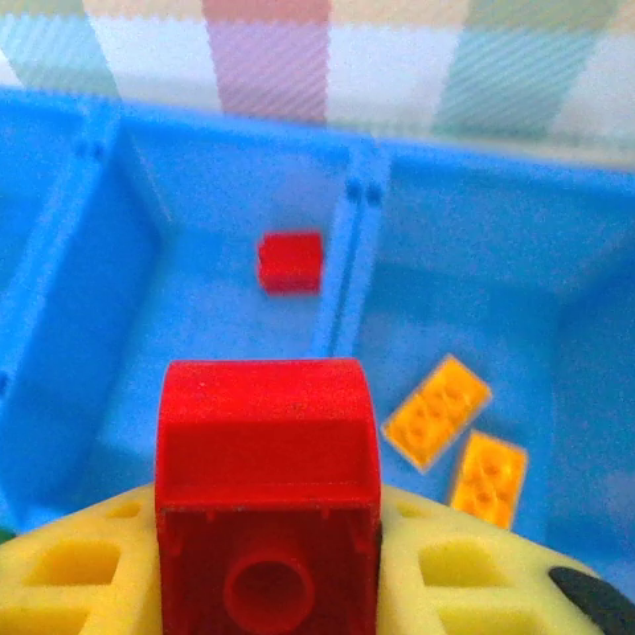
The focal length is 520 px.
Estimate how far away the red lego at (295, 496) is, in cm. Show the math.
Actual size ≈ 3.0 cm
Edges: (155, 496), (380, 496)
Size in the image = 380 - 155 = 225 px
Distance from the camera = focal length · actual size / size in the image = 520 · 3.0 / 225 = 6.9 cm
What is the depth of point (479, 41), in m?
0.35
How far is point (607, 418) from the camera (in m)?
0.26
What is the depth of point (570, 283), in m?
0.32
